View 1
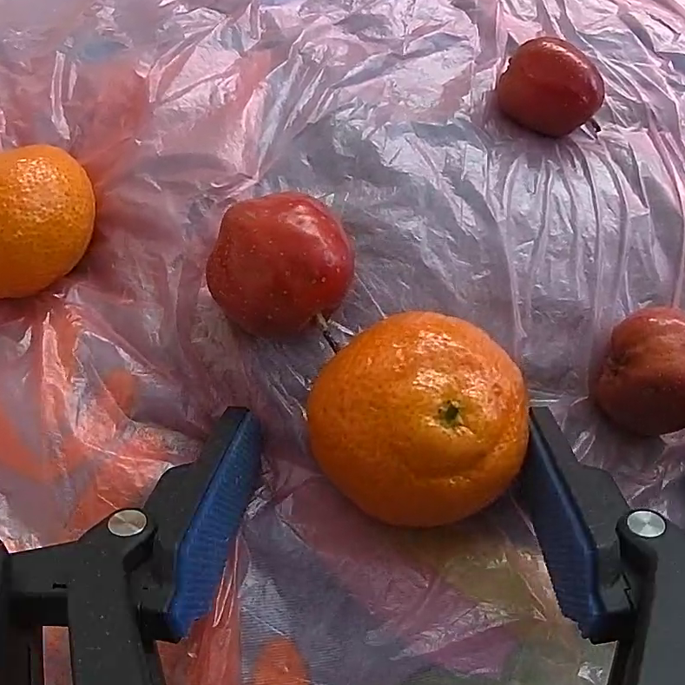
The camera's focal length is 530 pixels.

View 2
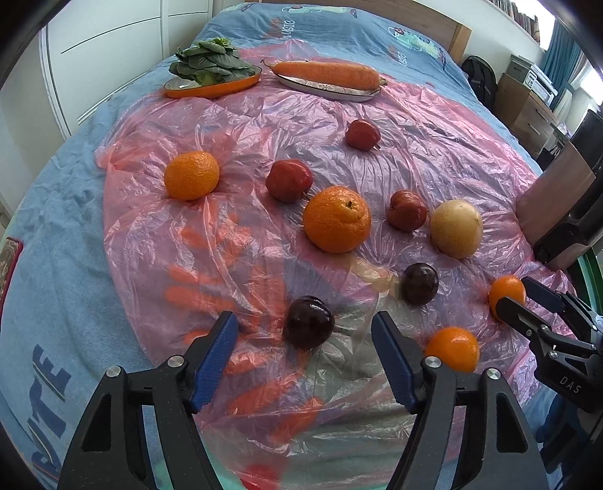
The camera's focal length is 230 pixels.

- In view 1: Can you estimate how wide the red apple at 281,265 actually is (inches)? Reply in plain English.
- Somewhere near 1.3 in.
